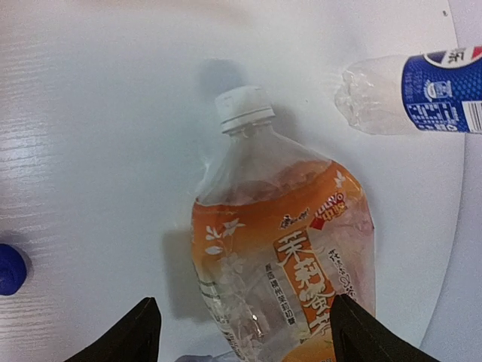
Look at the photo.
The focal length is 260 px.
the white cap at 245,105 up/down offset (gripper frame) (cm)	6.7 up
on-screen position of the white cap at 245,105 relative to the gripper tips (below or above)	above
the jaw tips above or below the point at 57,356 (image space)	above
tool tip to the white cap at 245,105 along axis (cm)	7.6
